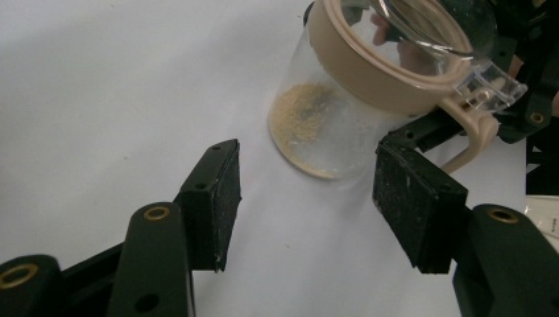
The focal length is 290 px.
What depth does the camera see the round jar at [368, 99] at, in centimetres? 13.3 centimetres
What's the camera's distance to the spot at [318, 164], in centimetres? 18.7 centimetres
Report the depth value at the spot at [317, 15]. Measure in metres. 0.131 metres
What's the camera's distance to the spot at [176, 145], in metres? 0.169 metres
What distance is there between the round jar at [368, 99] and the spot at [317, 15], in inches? 1.8 inches
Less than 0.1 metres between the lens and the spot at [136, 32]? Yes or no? no
